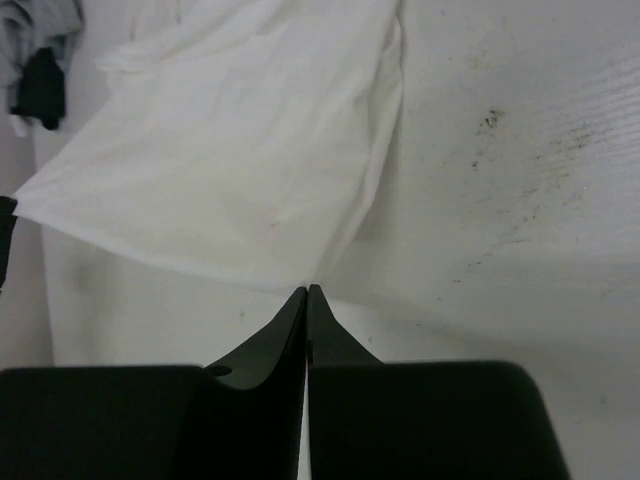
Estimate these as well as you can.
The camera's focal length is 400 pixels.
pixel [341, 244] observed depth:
20.8 cm.
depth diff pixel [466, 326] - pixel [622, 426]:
3.4 cm.
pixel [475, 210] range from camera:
16.2 cm.
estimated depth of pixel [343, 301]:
21.3 cm.
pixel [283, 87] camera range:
22.9 cm.
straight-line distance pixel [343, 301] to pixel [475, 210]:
8.6 cm.
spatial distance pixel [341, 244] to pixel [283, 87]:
9.9 cm.
